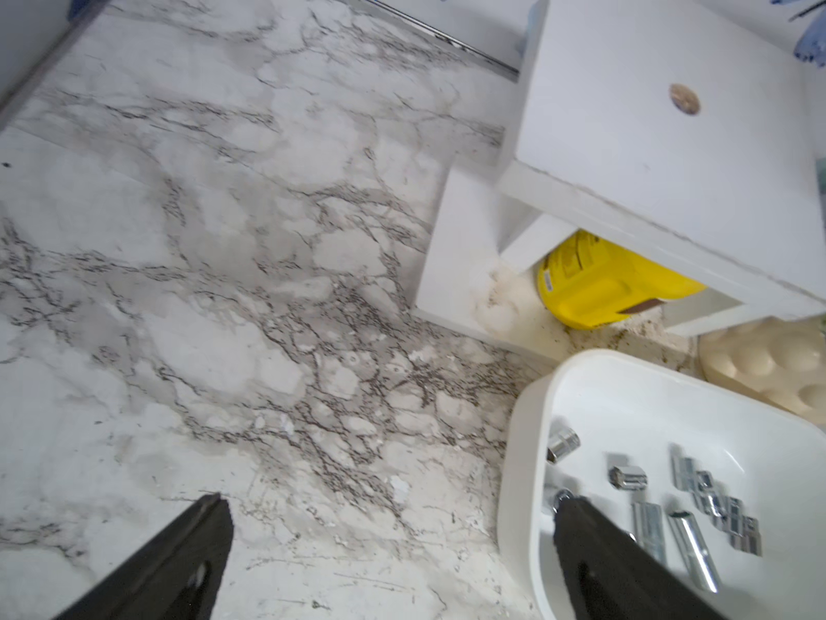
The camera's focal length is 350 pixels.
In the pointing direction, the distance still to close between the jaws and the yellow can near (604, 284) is 5.8 inches.
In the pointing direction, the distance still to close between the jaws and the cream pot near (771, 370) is 5.8 inches.
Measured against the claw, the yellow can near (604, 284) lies right.
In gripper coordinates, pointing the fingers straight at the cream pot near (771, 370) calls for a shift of 11.0 inches right and 2.3 inches down.
